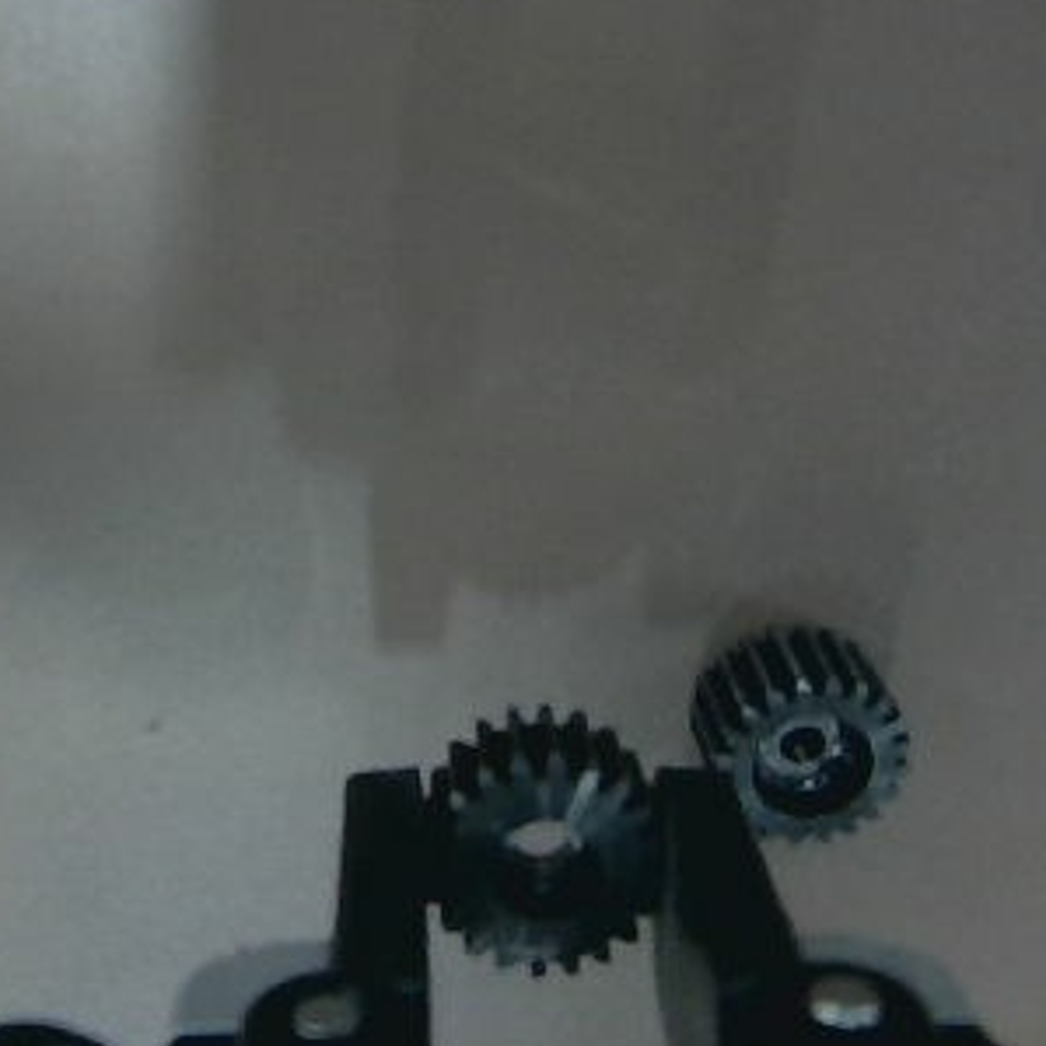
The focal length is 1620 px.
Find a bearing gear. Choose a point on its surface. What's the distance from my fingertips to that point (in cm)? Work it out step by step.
Where the fingertips would meet: at (537, 871), depth ≈ 16.0 cm
Bearing gear: at (795, 718), depth ≈ 17.3 cm
Forward = object depth − fingertip depth = 17.3 − 16.0 = 1.3 cm
Right of the fingertips ≈ 2.9 cm
Down from the fingertips ≈ -1.2 cm
Total distance = √(forward² + right² + down²) = √(1.3² + 2.9² + (-1.2)²) = 3.4 cm
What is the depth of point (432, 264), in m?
0.163
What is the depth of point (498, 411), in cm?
16.9
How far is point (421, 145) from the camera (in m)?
0.159
